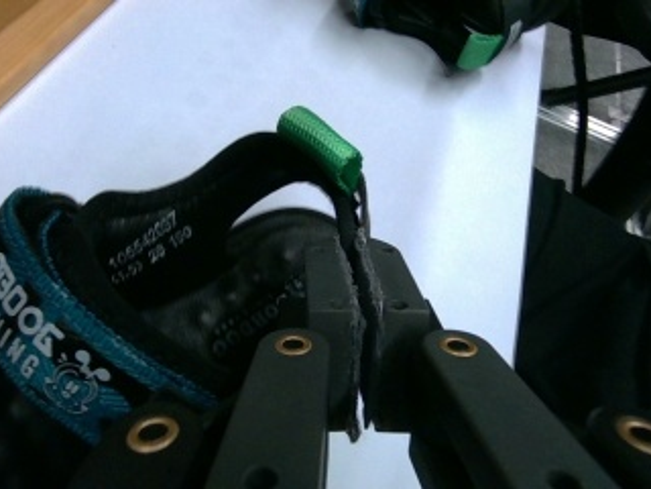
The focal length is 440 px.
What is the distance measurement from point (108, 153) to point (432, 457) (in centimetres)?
18.2

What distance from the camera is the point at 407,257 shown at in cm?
20.3

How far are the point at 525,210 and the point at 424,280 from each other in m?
0.08

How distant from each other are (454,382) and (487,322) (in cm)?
14.4

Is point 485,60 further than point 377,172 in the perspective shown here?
Yes

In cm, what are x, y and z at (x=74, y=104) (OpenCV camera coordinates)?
(-11.6, -6.5, 19.9)

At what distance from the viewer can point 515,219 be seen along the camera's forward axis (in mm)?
228

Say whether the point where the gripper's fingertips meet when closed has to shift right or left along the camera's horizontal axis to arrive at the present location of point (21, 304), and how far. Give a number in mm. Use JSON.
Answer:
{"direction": "left", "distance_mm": 71}

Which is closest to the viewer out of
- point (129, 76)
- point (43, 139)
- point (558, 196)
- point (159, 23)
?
point (43, 139)

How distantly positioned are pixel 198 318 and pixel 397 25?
0.732 feet

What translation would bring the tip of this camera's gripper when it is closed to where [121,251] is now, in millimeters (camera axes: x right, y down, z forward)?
(-62, -6, 6)

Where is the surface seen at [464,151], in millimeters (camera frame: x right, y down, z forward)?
(75, -50, 242)

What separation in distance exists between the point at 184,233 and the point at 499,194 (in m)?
0.17

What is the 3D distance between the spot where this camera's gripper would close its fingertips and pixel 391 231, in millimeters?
98

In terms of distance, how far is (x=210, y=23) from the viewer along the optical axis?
244 mm

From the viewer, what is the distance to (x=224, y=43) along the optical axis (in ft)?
0.79

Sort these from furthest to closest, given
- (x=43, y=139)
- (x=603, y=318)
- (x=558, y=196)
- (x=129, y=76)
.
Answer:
(x=558, y=196)
(x=603, y=318)
(x=129, y=76)
(x=43, y=139)

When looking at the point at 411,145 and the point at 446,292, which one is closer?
the point at 446,292

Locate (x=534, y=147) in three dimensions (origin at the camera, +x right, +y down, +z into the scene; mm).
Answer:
(119, -55, 256)

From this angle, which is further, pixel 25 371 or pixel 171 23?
pixel 171 23

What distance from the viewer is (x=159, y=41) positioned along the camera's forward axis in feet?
0.75

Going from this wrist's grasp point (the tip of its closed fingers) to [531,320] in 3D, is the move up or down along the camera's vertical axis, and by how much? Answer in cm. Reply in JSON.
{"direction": "down", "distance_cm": 4.7}

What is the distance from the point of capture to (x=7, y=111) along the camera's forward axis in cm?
19.0

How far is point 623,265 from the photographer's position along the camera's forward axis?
341 millimetres

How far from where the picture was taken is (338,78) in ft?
0.81

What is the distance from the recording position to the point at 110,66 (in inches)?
8.46

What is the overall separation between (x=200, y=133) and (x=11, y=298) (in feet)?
0.44
